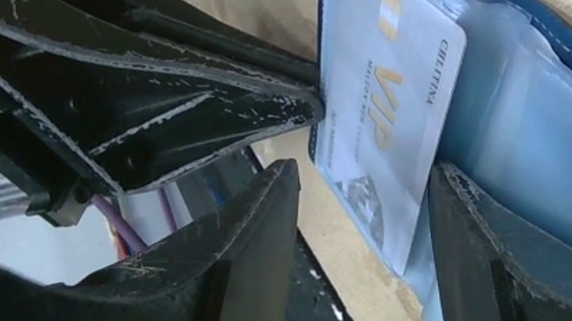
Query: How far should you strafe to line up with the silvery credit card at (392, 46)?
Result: 0.8 cm right
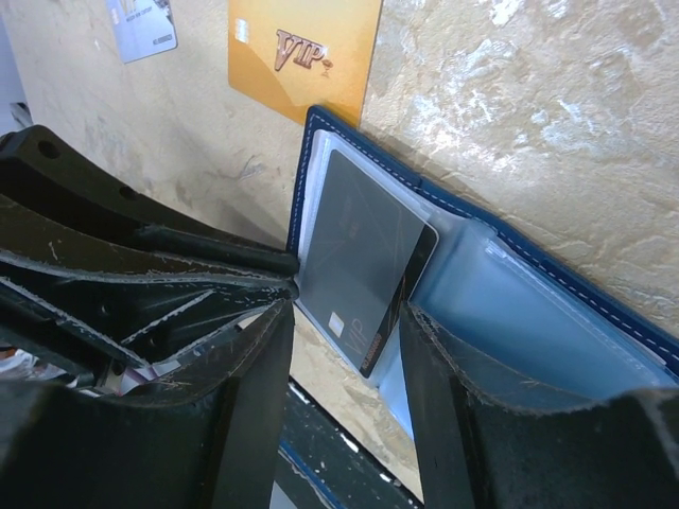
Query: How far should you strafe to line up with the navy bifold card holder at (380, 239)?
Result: 1.3 cm right
